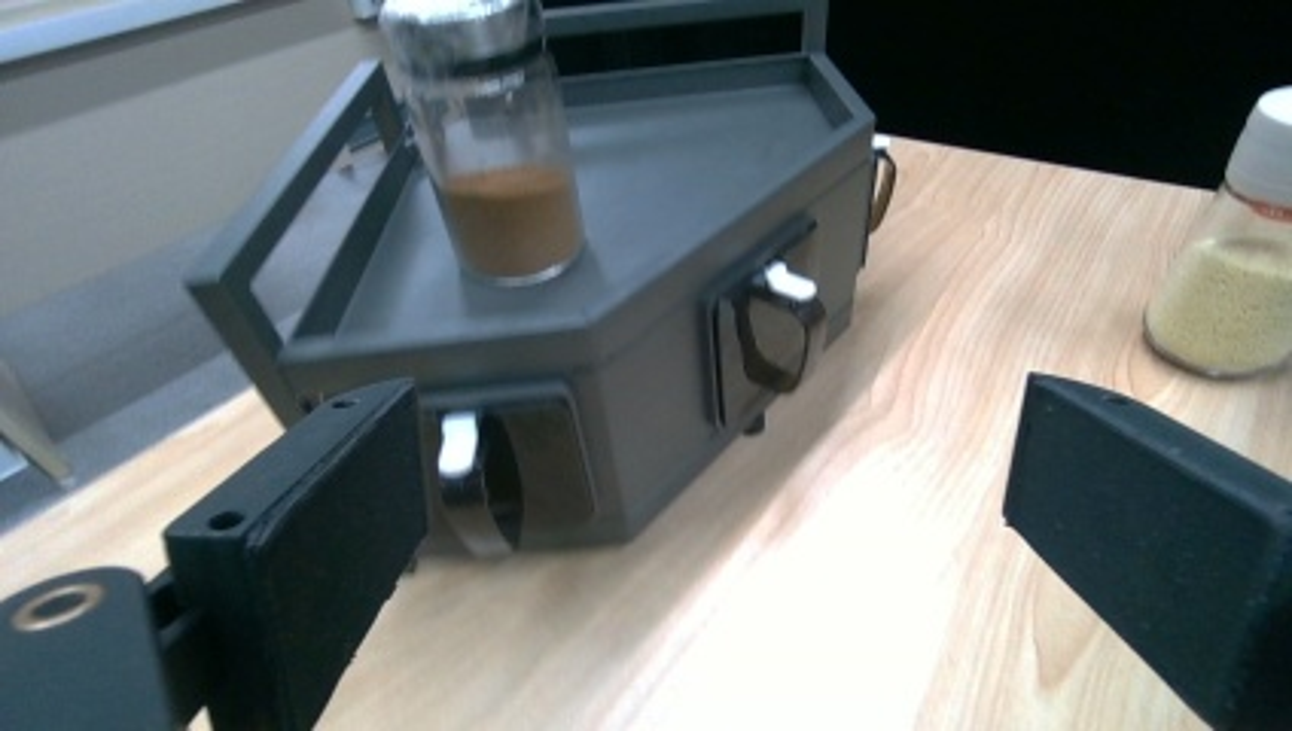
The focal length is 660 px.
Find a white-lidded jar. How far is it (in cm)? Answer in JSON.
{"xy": [473, 59], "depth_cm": 25.5}
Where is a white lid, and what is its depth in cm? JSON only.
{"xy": [1256, 175], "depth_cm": 32.7}
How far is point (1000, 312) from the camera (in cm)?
45.6
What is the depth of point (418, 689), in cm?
30.2
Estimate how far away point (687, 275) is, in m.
0.282
